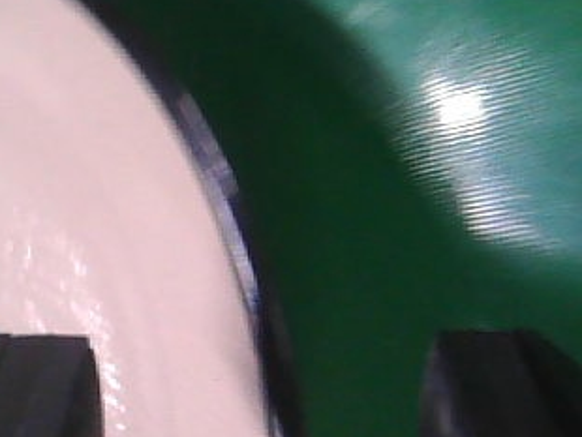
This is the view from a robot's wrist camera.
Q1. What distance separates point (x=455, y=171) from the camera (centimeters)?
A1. 17.9 cm.

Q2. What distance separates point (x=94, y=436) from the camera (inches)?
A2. 4.1 in.

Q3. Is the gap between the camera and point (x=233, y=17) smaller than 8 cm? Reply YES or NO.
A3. NO.

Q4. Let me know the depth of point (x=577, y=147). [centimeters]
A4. 16.3 cm.

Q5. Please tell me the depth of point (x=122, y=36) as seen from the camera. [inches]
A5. 5.8 in.

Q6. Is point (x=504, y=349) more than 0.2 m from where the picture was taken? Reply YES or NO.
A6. NO.

